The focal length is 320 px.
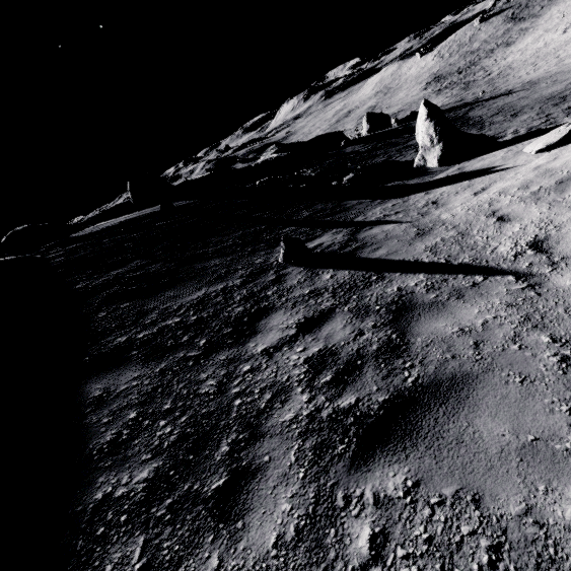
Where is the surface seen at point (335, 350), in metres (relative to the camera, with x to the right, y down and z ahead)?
(0.58, 0.75, 3.73)

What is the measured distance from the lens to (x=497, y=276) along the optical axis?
4.16 meters

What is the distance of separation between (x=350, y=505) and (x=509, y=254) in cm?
420

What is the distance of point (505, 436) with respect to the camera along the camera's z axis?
2233 millimetres

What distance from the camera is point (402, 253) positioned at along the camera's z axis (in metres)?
5.77

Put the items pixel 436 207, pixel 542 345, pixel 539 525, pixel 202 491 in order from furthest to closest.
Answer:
pixel 436 207 > pixel 542 345 > pixel 202 491 > pixel 539 525

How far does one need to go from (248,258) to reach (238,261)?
26 centimetres

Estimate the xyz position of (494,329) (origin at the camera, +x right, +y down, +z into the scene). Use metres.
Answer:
(2.17, 0.45, 3.27)

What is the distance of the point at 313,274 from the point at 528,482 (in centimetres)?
439

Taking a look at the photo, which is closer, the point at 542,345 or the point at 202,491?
the point at 202,491

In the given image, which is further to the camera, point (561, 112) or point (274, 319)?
point (561, 112)

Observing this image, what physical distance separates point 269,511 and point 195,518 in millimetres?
567

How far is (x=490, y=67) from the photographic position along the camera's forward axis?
67.2 meters

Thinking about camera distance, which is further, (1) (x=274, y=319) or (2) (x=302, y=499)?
(1) (x=274, y=319)

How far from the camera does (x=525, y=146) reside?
9.82m

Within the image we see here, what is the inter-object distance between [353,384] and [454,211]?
5.44 metres

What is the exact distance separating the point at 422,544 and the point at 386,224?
263 inches

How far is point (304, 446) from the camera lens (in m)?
2.67

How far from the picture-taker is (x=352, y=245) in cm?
682

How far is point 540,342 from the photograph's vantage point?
2921 mm

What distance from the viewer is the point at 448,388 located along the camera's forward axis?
9.04ft

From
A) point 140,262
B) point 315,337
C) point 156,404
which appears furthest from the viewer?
point 140,262

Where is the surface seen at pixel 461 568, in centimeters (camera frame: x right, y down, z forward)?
(94, 150, 168)
